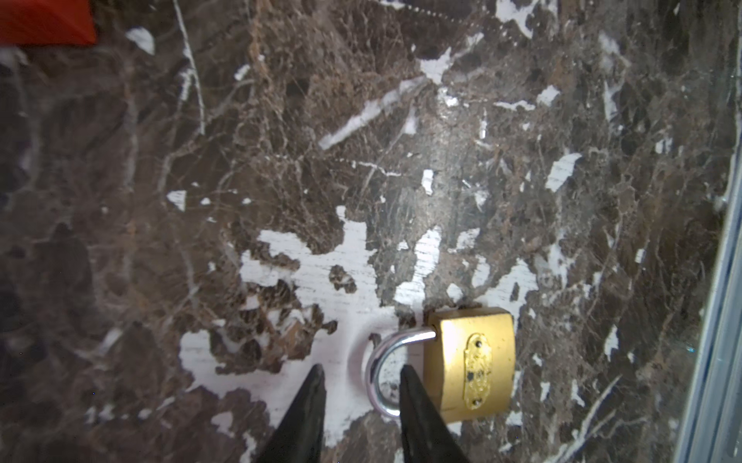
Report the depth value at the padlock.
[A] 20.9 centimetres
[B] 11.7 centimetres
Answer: B
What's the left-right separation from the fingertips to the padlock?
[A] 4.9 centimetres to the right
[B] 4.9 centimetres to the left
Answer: A
